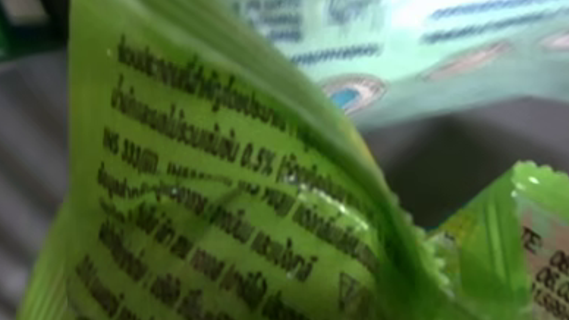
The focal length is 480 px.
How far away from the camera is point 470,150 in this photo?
14.4cm

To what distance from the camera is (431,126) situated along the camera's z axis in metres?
0.141

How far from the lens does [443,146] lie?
0.143 metres

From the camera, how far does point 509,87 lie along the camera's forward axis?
13.9cm
